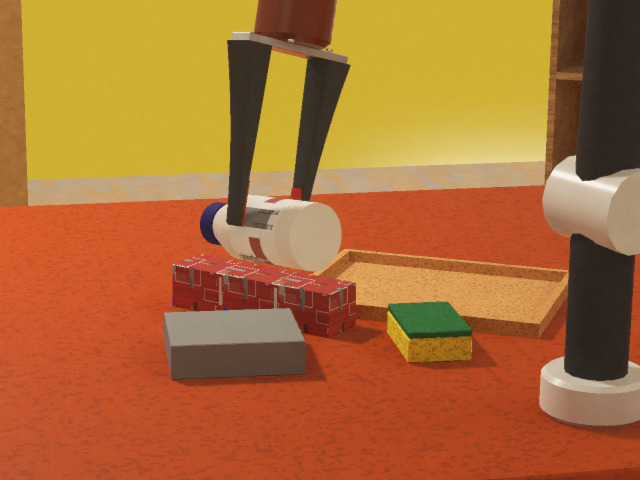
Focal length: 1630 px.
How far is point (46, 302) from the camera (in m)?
1.61
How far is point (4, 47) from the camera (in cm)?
472.6
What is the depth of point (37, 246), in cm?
182.0
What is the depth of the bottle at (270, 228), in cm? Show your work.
Actual span: about 4.4 cm
Endpoints: (266, 263), (274, 198)
Span in the image = sqrt((274 - 266)^2 + (263 - 198)^2) = 65 px
Depth = focal length * actual span / span in the image = 1630 * 4.4 / 65 = 110.3 cm
